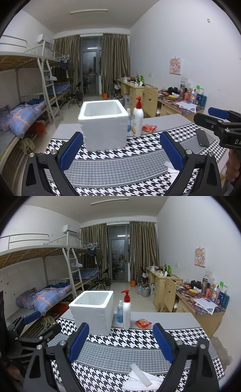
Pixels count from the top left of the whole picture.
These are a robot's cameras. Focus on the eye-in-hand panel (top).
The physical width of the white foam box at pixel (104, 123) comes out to 16.8 centimeters.
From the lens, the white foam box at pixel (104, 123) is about 30.0 centimeters away.
